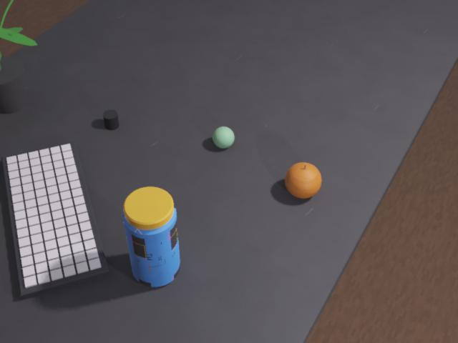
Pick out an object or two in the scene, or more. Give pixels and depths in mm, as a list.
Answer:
- jar [152, 236]: 792 mm

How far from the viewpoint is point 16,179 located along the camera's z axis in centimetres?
101.0

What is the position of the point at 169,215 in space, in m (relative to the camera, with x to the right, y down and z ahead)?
(-0.079, 0.059, 0.793)

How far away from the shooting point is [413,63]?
1289mm

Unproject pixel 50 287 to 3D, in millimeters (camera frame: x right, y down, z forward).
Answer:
(-262, 170, 870)

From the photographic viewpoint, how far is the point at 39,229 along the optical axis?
93.8 cm

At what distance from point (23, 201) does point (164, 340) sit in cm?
34.6

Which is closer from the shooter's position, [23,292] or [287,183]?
[23,292]

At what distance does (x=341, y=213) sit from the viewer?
3.255 ft

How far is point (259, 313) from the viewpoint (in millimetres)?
859

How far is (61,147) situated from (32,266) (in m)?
0.26

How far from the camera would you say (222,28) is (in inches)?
54.00

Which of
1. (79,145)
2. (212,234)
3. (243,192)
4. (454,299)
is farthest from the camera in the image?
(454,299)

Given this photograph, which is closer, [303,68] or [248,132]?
[248,132]

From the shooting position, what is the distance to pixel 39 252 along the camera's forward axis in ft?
2.98

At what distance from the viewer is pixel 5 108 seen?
1140 millimetres

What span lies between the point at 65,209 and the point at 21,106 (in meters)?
0.30

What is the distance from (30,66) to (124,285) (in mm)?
603
